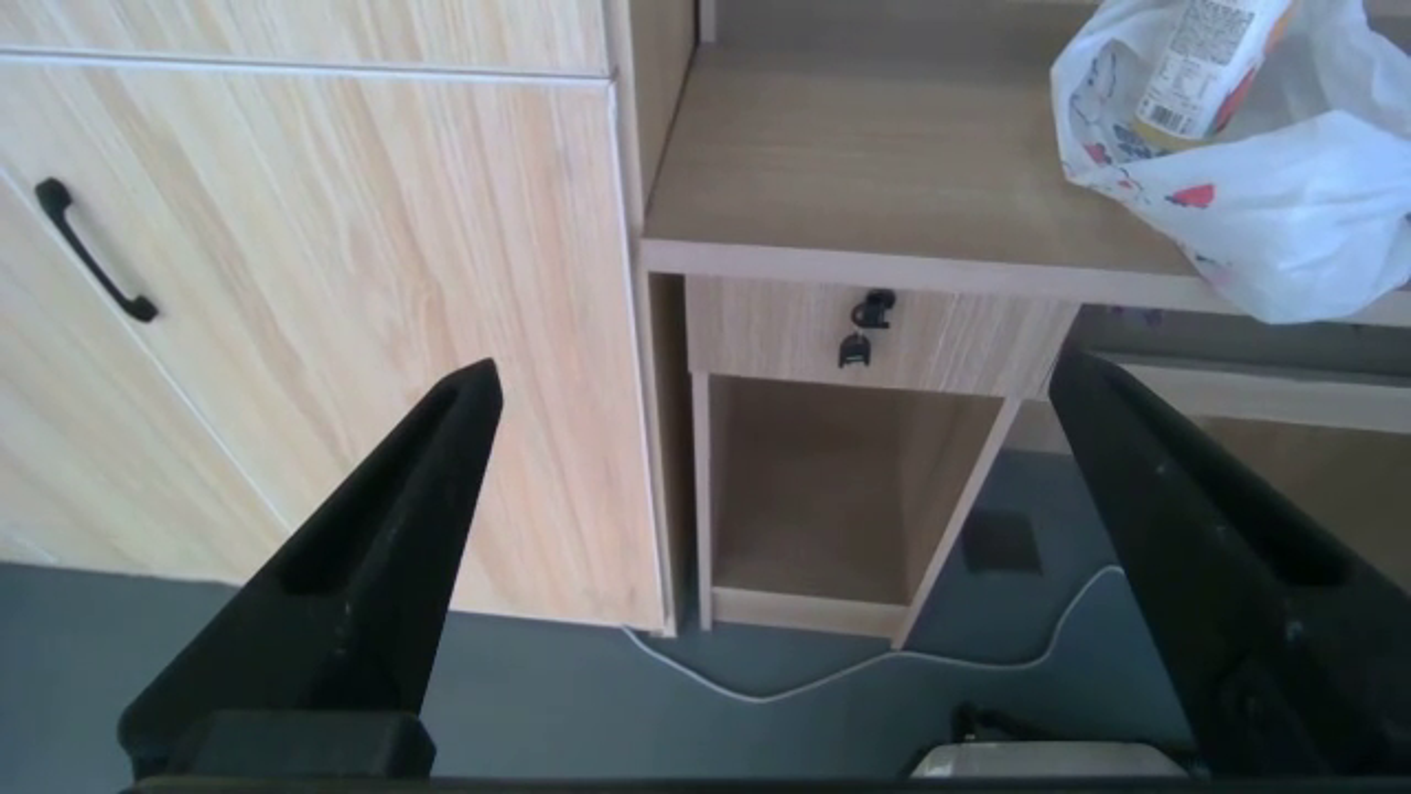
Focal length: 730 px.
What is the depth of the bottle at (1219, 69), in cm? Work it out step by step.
Physical size ≈ 6.8 cm
Endpoints: (1168, 44), (1250, 85)
Apparent size = sqrt((1250 - 1168)^2 + (85 - 44)^2) = 92 px
Depth = focal length * physical size / apparent size = 730 * 6.8 / 92 = 54.0 cm
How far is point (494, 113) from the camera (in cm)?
45.1
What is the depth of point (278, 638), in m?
0.078
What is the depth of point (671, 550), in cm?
83.7
